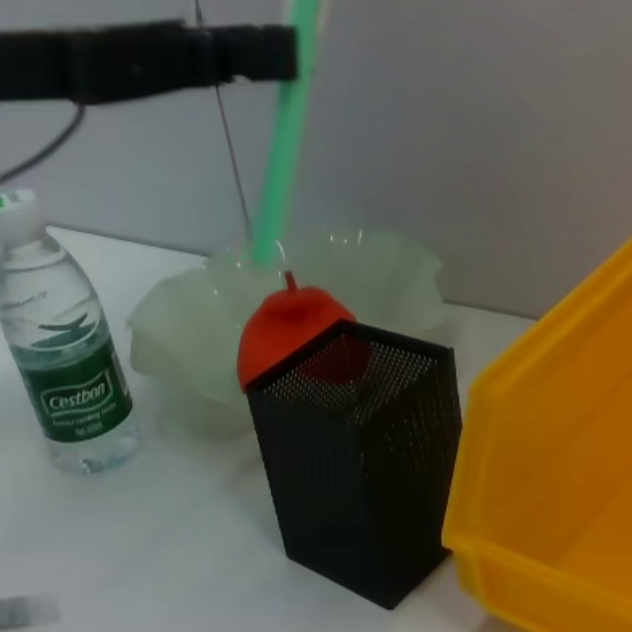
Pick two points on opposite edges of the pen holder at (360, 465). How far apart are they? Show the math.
Real size ≈ 12.9 cm
Opposite edges: (335, 582), (363, 324)
Size in the image = √((363 − 335)² + (582 − 324)²) = 260 px
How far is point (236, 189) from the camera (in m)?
0.809
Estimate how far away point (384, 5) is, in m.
0.623
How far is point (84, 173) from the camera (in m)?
0.945
